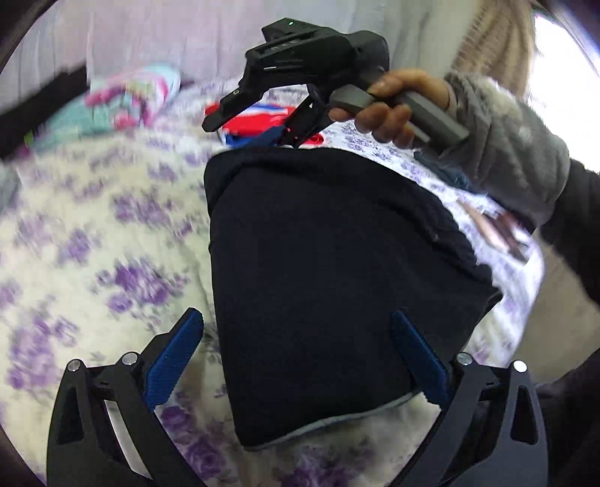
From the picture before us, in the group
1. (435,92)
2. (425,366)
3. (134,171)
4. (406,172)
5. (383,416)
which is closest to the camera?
(425,366)

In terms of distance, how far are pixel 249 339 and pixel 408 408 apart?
0.369 feet

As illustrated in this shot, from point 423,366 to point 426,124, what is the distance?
0.174m

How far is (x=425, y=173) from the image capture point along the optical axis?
1.864 feet

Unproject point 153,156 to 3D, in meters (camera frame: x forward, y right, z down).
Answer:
(0.284, -0.220, -0.139)

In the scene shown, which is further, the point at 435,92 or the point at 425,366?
the point at 435,92

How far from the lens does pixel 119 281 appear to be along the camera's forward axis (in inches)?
5.36

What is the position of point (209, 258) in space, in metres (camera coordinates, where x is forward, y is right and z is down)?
(0.190, -0.075, 0.010)

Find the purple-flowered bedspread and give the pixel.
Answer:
(93, 244)

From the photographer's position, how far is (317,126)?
0.705ft

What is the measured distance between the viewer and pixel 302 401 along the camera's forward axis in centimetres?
9.5

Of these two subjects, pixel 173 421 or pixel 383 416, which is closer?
pixel 173 421

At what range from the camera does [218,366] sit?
0.389 ft

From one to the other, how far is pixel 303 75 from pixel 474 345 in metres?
0.301

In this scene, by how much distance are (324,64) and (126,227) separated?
0.223 meters

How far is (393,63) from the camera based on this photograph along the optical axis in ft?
2.433

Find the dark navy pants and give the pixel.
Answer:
[330,270]

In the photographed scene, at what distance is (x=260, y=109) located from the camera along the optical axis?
0.433 metres

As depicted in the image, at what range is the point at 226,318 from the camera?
0.121 meters
